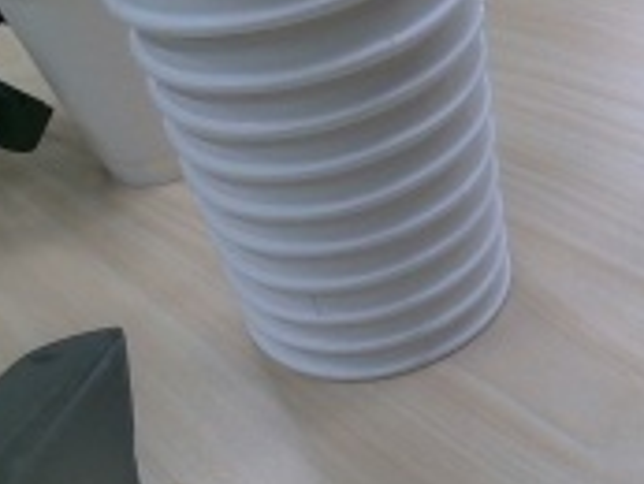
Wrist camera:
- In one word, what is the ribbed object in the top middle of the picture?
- Cup
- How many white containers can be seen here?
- Two
- How far does the surface at (299,1) lie from the point of view of this shot?
- 16.7 cm or so.
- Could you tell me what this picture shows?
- A white ribbed cup stands on a pale wood-grain surface, with another smooth white container behind it and dark gripper fingers at the left edge.
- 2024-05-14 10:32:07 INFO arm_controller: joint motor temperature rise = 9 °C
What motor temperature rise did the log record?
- 9 °C
